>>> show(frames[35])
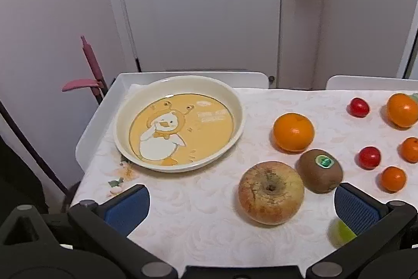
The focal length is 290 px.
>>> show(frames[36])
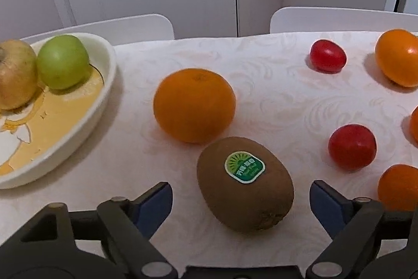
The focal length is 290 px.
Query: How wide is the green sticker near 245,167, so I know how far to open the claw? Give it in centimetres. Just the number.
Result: 2.0
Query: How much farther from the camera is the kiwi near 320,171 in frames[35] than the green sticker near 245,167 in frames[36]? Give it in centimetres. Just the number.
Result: 18.3
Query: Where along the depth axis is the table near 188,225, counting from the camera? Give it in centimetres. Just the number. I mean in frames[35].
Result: 31.9
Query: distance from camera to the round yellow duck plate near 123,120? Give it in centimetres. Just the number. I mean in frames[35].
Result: 41.6
